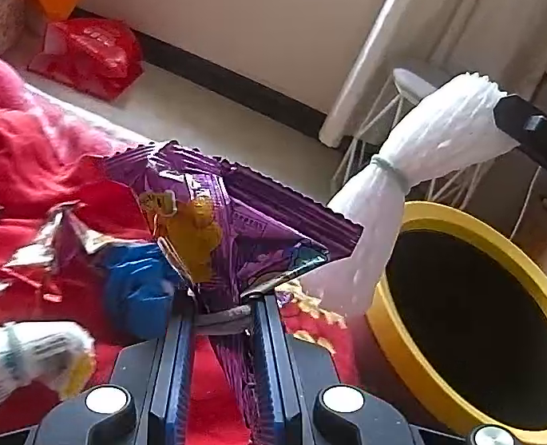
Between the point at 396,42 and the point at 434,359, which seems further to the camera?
the point at 396,42

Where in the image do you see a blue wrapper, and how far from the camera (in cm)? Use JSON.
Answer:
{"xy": [137, 290], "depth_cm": 26.2}

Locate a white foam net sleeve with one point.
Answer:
(409,178)

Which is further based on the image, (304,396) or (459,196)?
(459,196)

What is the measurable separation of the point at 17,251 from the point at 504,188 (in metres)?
1.523

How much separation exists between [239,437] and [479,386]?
1.210ft

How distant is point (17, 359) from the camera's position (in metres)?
0.189

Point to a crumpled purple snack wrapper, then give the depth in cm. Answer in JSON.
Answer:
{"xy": [217, 234], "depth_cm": 11.3}

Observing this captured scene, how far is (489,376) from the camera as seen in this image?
19.64 inches

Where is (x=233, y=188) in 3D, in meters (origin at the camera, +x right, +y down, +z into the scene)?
(-0.010, -0.008, 0.119)

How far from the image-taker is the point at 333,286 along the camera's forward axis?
0.225 metres

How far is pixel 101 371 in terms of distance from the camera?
23.4 cm

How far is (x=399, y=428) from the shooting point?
7.3 cm

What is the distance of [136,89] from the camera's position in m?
1.472

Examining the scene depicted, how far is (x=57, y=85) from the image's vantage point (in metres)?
1.326

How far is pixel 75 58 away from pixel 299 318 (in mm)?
1286

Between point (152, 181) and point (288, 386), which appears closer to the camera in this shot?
point (288, 386)

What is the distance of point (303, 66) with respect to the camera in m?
1.521

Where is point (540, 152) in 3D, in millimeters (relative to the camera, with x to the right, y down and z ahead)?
(123, -29, 201)
